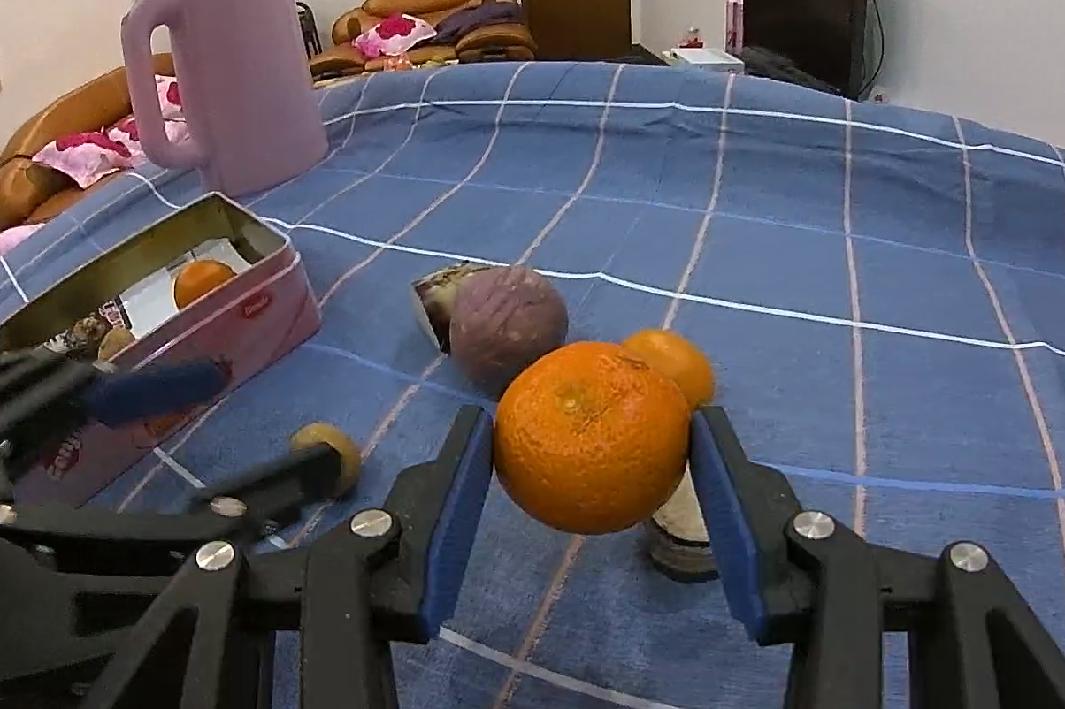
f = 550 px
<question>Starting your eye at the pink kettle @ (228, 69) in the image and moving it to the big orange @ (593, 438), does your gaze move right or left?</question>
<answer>right</answer>
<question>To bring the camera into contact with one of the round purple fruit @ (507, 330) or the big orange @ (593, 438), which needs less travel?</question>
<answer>the big orange</answer>
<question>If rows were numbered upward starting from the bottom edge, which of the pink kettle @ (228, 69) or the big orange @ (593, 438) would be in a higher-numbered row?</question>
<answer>the pink kettle</answer>
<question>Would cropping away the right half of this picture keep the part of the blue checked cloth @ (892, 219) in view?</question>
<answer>no</answer>
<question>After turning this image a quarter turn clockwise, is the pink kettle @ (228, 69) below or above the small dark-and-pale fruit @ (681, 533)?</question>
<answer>above</answer>
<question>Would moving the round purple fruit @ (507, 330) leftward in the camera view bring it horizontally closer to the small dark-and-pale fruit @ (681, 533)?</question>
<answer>no</answer>
